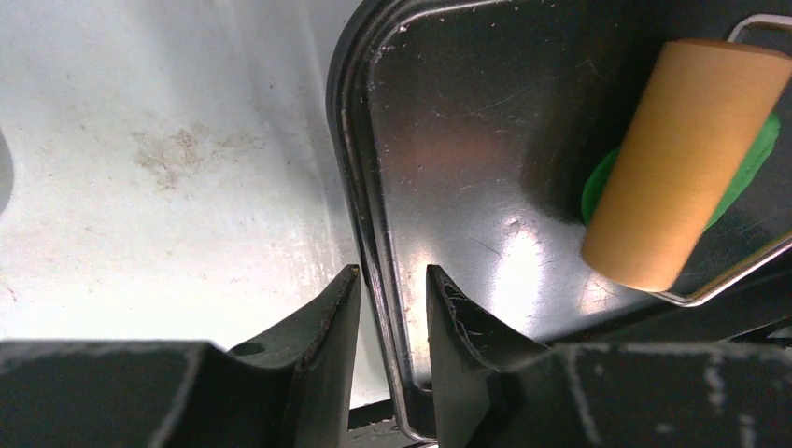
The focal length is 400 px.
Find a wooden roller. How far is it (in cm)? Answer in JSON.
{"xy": [718, 79], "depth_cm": 13.4}
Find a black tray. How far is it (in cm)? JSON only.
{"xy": [485, 91], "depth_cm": 14.8}
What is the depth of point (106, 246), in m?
0.14
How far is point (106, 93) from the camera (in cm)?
11.5
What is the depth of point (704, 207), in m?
0.15
